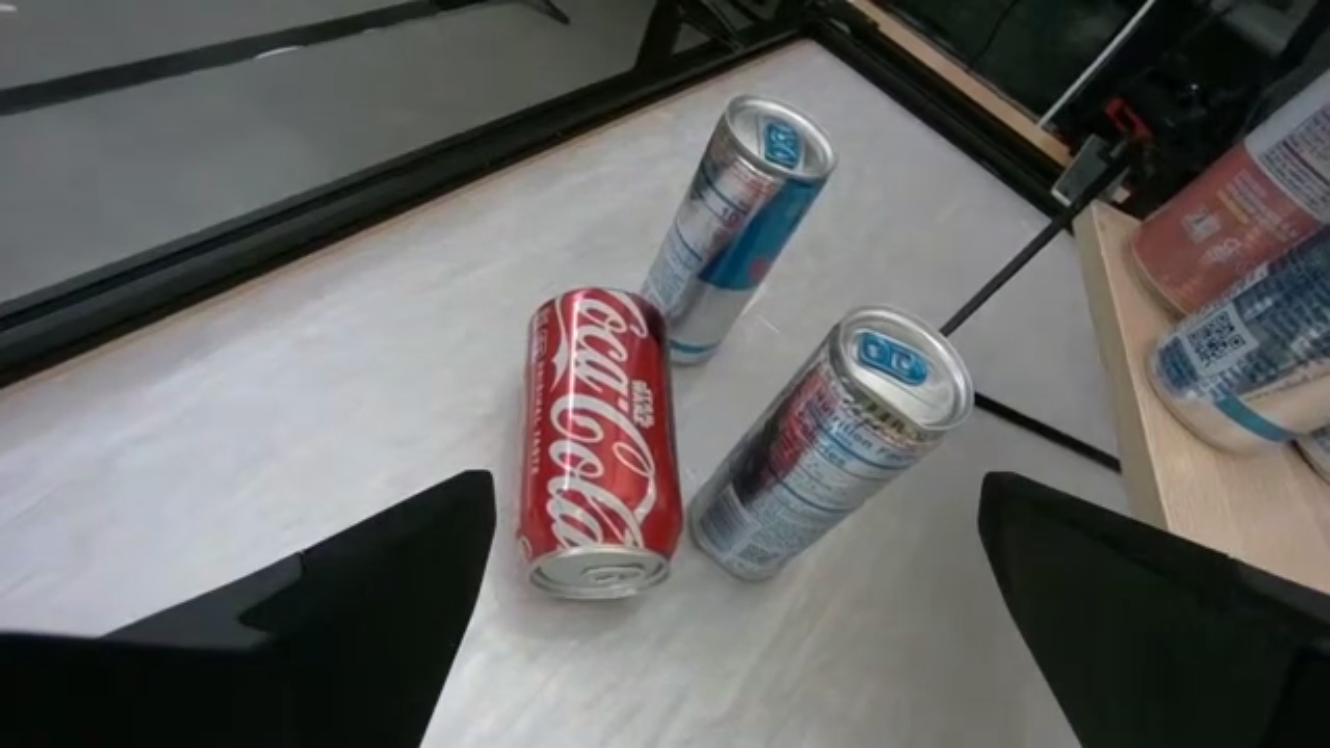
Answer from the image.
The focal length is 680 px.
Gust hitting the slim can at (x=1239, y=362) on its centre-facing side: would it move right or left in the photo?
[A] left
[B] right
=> B
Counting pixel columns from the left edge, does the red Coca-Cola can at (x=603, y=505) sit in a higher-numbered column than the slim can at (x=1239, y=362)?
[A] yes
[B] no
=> B
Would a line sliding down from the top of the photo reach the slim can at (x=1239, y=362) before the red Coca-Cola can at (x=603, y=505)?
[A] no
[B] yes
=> B
